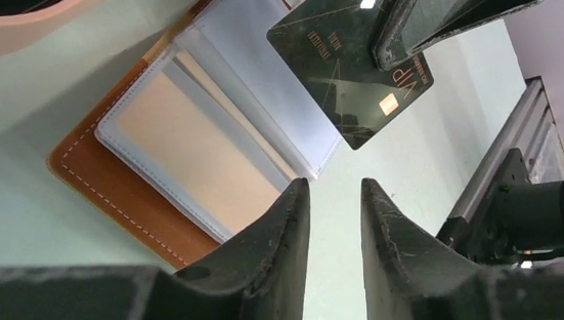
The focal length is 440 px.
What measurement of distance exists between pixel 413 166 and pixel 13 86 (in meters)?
0.256

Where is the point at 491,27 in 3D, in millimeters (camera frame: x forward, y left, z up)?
(504, -258, 163)

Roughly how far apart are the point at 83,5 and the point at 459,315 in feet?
0.489

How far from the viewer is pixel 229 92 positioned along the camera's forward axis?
0.205 m

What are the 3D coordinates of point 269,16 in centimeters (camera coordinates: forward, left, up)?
(22.0, 0.6, 7.2)

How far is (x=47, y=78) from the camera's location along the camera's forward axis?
0.168 m

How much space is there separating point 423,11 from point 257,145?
0.096 m

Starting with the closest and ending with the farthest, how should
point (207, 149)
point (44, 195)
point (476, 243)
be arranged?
1. point (44, 195)
2. point (207, 149)
3. point (476, 243)

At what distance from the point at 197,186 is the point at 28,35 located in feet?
0.246

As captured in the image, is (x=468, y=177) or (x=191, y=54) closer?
(x=191, y=54)

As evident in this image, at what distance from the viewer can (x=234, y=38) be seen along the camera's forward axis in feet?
0.670

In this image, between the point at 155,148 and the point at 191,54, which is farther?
the point at 191,54

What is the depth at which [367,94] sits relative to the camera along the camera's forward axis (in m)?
0.195

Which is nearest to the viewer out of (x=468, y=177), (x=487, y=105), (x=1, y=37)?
(x=1, y=37)

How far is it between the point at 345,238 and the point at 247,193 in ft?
0.294

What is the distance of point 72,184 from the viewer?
5.91 inches

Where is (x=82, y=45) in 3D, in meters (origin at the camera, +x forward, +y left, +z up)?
(0.177, 0.076, 0.044)

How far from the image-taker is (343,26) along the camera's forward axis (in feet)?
0.552

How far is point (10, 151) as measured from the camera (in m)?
0.157

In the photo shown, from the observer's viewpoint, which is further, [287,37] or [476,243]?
[476,243]

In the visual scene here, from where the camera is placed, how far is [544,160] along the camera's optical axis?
0.545 m

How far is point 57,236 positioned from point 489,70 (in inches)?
18.23

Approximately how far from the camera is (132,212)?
163 mm
